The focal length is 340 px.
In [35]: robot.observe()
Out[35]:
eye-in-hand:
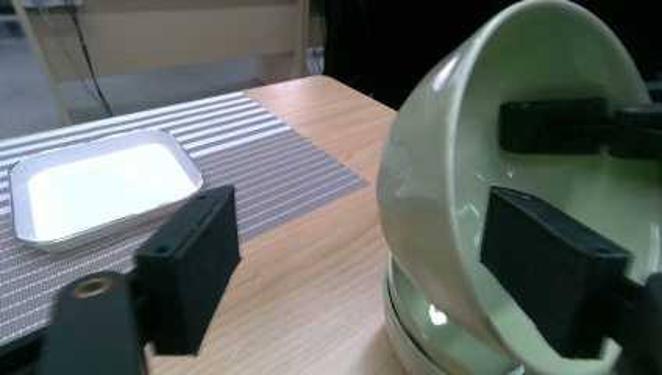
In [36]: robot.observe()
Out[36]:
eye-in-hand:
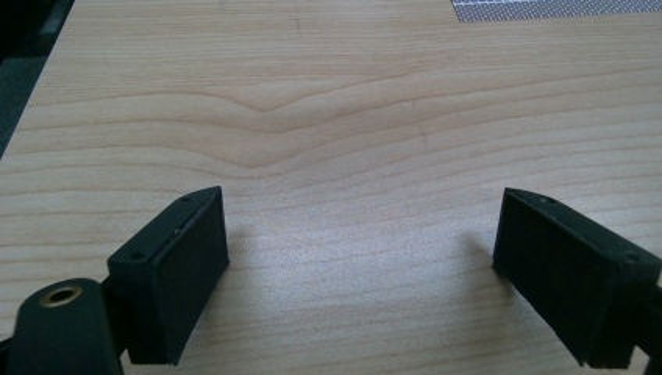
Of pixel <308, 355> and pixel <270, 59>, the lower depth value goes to pixel <308, 355>.
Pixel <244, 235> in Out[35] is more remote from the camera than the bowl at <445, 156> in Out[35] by 21.0 cm.
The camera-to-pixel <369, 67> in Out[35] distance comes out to 134.4 cm.
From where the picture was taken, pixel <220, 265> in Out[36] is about 9.3 cm away.
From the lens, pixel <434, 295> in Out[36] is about 10.0 cm away.
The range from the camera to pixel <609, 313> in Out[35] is 6.4 cm.
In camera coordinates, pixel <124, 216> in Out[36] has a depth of 11.1 cm.
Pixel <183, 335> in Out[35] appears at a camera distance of 6.8 cm.
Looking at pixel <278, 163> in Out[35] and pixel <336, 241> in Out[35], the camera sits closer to pixel <336, 241> in Out[35].
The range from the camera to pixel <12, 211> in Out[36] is 11.1 cm.
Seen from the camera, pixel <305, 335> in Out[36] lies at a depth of 9.5 cm.
